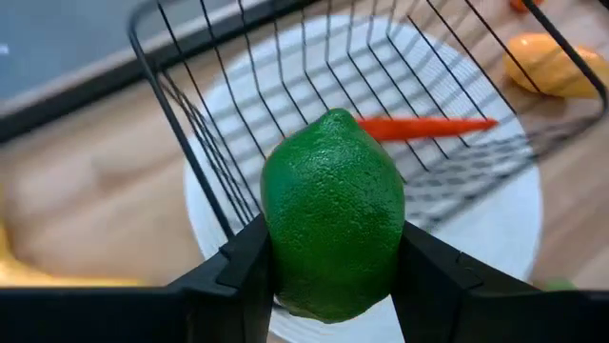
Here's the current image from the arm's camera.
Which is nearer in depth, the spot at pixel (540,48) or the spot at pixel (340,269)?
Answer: The spot at pixel (340,269) is closest.
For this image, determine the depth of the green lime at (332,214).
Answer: I'd say 8.0 cm.
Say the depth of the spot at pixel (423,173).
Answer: Its depth is about 32.2 cm.
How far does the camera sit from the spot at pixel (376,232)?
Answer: I'd estimate 8.2 cm.
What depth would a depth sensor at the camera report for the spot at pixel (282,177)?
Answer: I'd say 8.6 cm.
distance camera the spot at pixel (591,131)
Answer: Its depth is about 35.6 cm.
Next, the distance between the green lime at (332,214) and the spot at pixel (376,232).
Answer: Approximately 1.3 cm.
